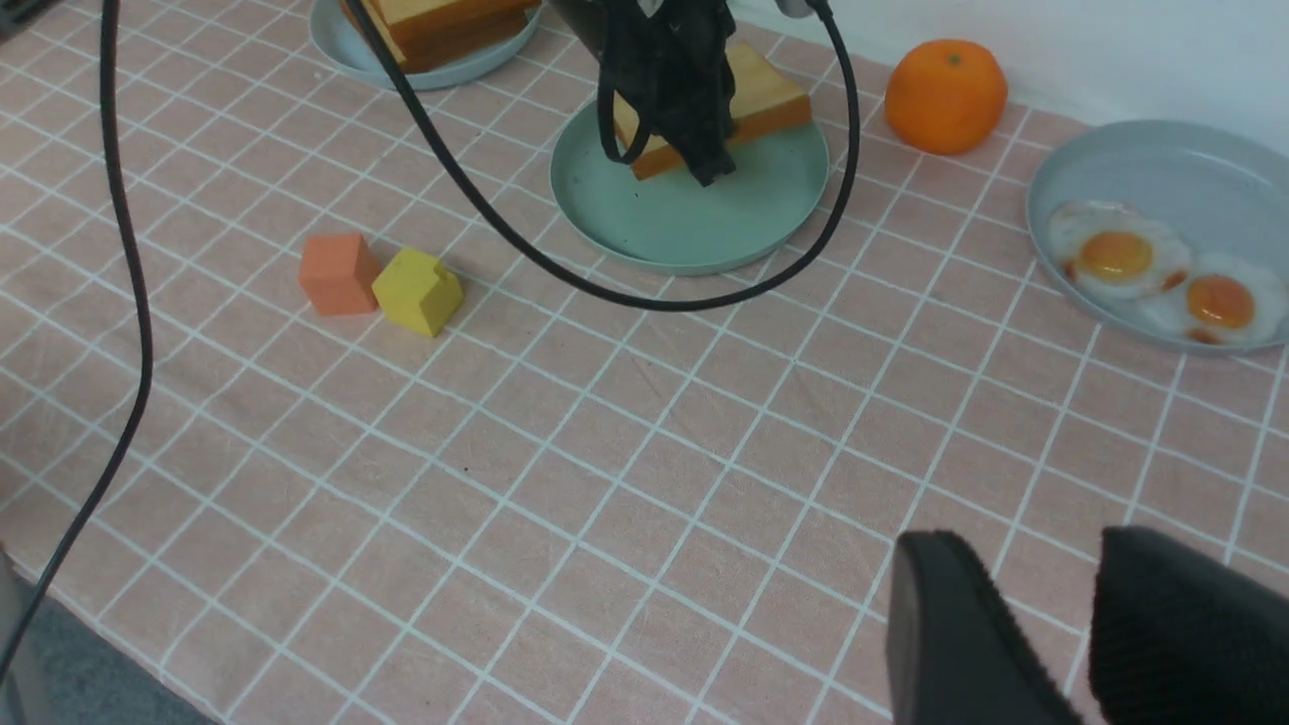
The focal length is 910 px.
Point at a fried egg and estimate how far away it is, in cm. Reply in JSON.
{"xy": [1121, 253], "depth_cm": 54.7}
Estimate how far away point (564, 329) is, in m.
0.56
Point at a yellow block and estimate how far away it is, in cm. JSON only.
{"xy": [418, 288], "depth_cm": 54.2}
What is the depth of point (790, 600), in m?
0.46
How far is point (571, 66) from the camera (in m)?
0.71
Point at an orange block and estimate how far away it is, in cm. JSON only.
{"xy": [337, 265], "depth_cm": 55.6}
